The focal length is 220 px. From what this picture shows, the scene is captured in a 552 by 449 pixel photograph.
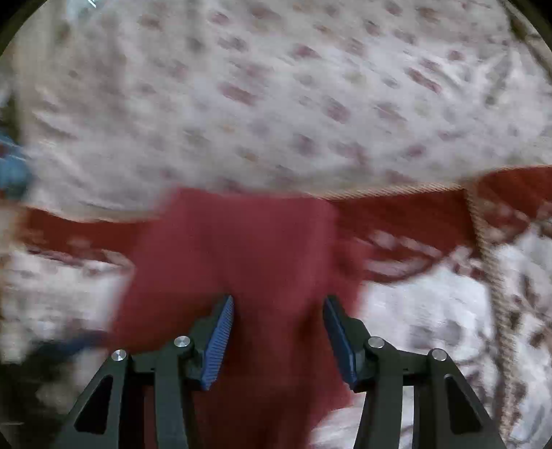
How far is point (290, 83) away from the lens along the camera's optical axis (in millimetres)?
244

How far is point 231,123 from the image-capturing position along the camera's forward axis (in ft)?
0.872

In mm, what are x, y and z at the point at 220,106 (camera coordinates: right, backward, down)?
(-73, -262, -159)

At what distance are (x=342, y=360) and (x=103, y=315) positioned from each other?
264mm

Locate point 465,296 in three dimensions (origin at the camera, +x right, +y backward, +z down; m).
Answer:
(0.183, -0.147, 0.064)

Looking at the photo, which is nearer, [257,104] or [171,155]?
[257,104]

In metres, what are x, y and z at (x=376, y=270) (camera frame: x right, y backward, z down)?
(0.095, -0.191, 0.042)

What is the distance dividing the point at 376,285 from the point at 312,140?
7.12 inches

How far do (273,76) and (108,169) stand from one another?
0.327 m

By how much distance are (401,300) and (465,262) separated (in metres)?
0.104

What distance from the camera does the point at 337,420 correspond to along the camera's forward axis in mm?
101

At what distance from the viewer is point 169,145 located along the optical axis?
28.7 centimetres

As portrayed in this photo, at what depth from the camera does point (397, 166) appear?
24.9cm

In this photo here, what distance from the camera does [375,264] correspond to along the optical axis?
7.73 inches

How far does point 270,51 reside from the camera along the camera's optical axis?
23.8cm

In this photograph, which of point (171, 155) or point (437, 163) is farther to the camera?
point (171, 155)

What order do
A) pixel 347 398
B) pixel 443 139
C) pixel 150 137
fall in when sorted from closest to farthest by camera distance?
pixel 347 398 < pixel 443 139 < pixel 150 137

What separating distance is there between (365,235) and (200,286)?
17.5 cm

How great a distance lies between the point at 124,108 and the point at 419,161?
1.510 ft

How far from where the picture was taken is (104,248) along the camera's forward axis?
291 mm

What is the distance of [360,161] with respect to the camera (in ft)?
0.837

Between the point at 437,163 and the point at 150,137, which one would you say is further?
the point at 150,137

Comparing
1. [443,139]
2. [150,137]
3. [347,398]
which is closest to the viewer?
[347,398]
